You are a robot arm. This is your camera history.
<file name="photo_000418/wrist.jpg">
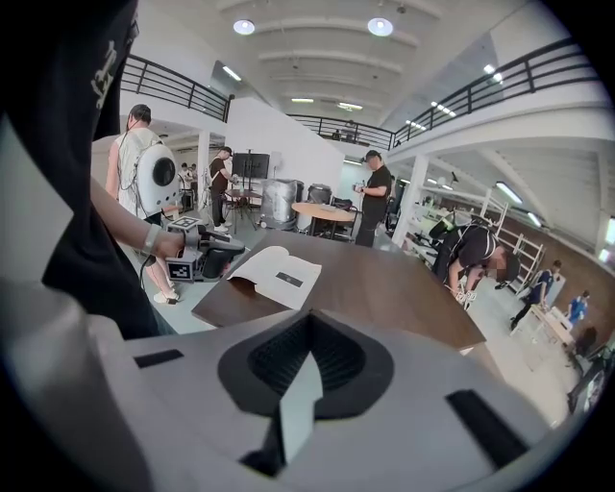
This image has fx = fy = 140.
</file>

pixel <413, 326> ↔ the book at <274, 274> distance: 59cm
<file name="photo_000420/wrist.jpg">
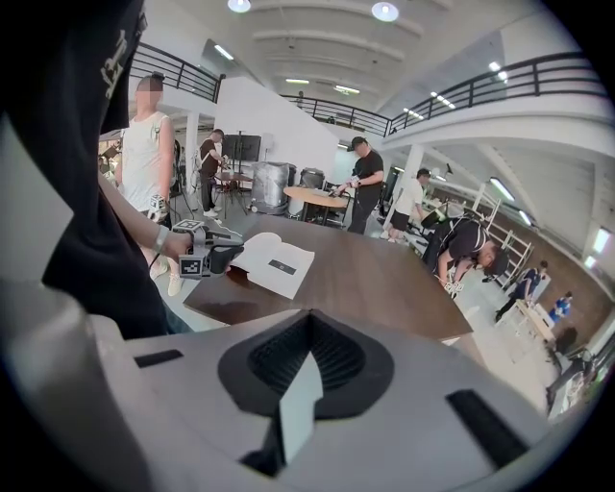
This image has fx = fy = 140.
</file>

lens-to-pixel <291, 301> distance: 46cm
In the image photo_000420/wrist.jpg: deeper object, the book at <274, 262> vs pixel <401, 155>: Pixel <401, 155>
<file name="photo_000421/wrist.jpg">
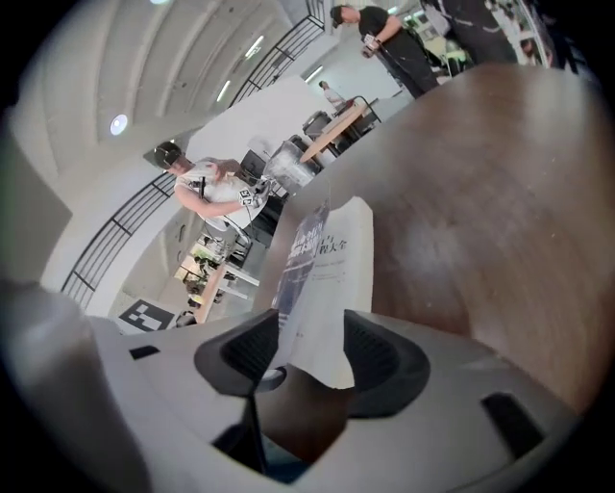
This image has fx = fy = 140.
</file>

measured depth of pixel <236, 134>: 317cm
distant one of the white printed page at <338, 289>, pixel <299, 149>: Pixel <299, 149>
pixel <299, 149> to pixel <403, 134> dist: 257cm
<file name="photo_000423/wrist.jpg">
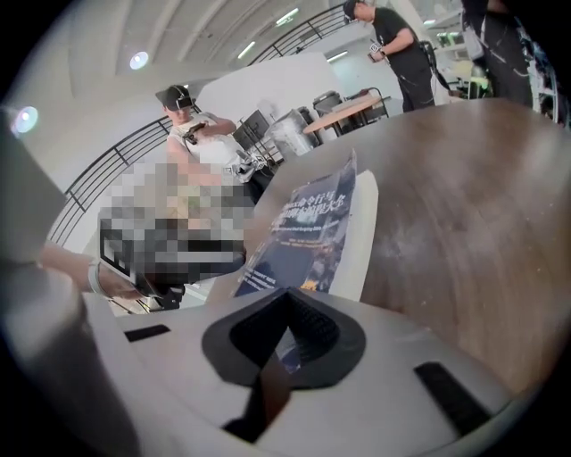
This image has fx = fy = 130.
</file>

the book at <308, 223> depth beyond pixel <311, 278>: 6cm
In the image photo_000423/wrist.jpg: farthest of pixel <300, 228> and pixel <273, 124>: Pixel <273, 124>
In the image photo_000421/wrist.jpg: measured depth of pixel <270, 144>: 334cm
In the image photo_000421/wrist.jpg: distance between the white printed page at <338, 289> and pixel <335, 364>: 9cm
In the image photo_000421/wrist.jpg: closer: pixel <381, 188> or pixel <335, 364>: Pixel <335, 364>
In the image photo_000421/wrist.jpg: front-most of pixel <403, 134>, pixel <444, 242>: Pixel <444, 242>
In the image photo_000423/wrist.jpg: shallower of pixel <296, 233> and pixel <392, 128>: Pixel <296, 233>
